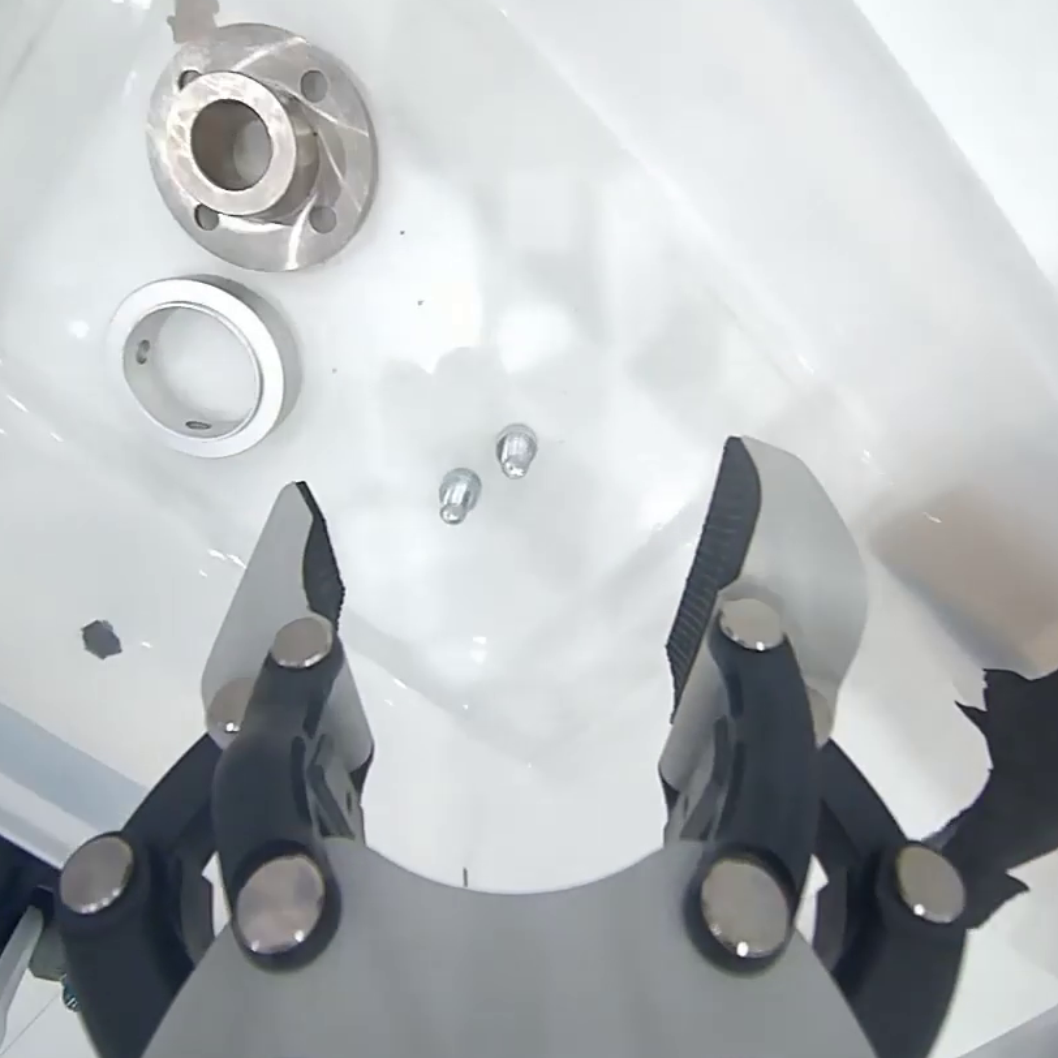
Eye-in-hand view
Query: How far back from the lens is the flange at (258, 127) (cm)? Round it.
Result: 16 cm
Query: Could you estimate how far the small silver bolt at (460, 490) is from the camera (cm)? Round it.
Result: 21 cm
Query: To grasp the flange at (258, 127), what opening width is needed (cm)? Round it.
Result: 6 cm
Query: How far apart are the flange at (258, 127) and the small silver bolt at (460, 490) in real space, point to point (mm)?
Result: 119 mm
